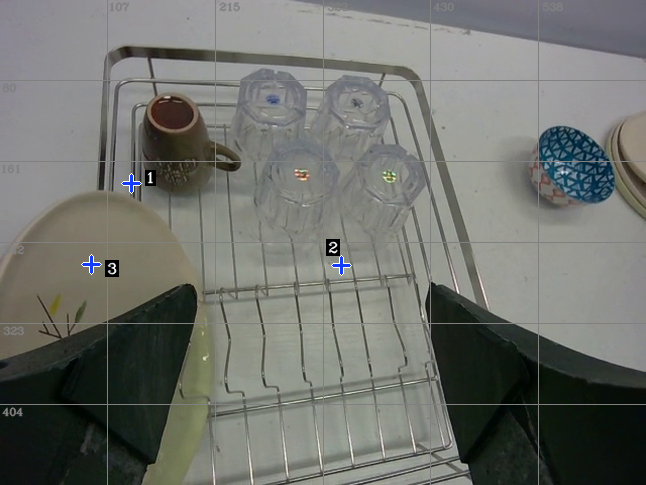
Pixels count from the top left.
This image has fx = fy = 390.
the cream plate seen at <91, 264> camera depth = 23.7 cm
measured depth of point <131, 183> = 41.2 cm
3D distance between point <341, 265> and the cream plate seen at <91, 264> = 25.6 cm
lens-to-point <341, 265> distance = 43.8 cm
